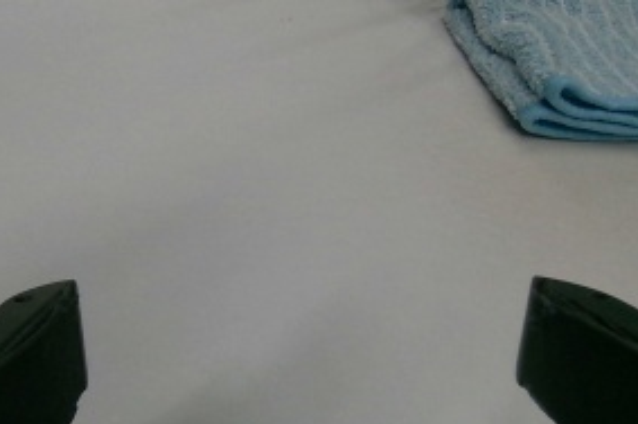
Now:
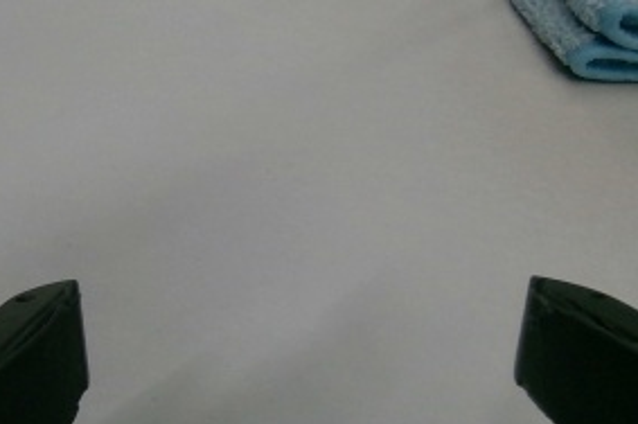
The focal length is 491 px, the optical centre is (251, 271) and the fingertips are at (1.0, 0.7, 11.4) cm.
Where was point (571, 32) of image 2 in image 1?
[522, 92]
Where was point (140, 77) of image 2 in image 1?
[128, 116]
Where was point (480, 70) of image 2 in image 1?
[441, 122]
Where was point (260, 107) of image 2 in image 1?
[241, 148]
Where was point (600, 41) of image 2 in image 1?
[545, 104]
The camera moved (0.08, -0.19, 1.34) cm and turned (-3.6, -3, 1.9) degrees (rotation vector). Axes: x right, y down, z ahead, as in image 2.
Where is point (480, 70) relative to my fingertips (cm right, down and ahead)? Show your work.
Same point in image 1: (441, 122)
Lens distortion: small, but the parallax is too slight for a reliable depth
Depth ≈ 22.6 cm
Right of the camera ≈ 10.7 cm
Down from the camera ≈ -9.3 cm
From the fingertips = (right, down, depth) − fingertips = (10.7, -9.3, 22.6) − (1.0, 0.7, 11.4) = (9.7, -10.0, 11.2) cm
Is that point where the fingertips would close? no
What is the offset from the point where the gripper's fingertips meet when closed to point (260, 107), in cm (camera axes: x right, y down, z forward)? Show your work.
Same point in image 1: (241, 148)
Lens distortion: small
With the camera's turn undone = (241, 148) rotated by (3.6, 3, -1.9) degrees = (262, 115)
Parallax in y = 115 − 107 = 8 px, too small to triangulate
Depth ≈ 20.1 cm
Right of the camera = (x − centre x) × depth ÷ focal length = (260 − 251) × 20.1 ÷ 491 = 0.4 cm
Down from the camera = (y − centre y) × depth ÷ focal length = (107 − 271) × 20.1 ÷ 491 = -6.7 cm
From the fingertips = (right, down, depth) − fingertips = (0.4, -6.7, 20.1) − (1.0, 0.7, 11.4) = (-0.6, -7.4, 8.7) cm
Is that point where the fingertips would close? no
